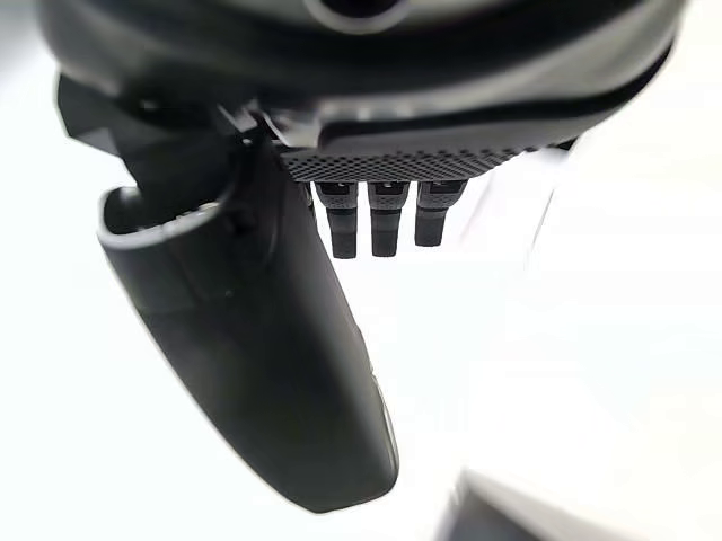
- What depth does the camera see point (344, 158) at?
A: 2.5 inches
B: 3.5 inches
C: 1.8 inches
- A
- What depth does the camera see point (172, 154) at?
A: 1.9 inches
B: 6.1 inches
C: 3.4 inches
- A
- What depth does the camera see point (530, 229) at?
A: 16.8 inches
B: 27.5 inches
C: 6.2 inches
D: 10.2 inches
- B
